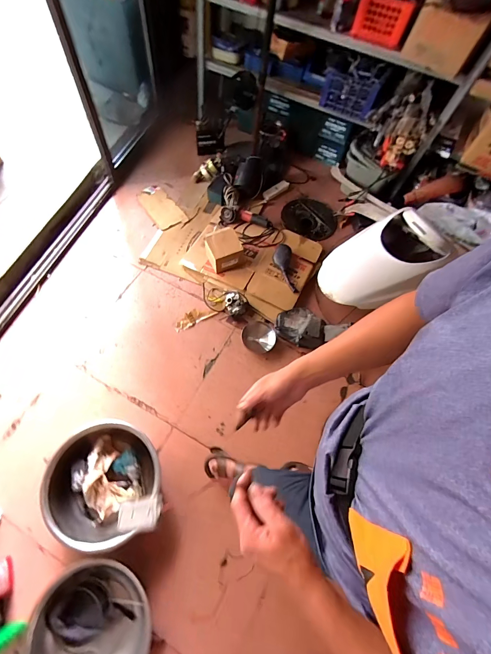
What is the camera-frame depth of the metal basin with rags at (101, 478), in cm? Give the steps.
Opposite edges: (101, 421), (100, 553)
Real size across the line of sight ≈ 49.6 cm
Size in the image = √((101 − 100)² + (553 − 421)²) = 132 px
Focal length ≈ 310 px
Distance from the camera = focal length × real size ÷ size in the image = 310 × 49.6 ÷ 132 = 116.5 cm
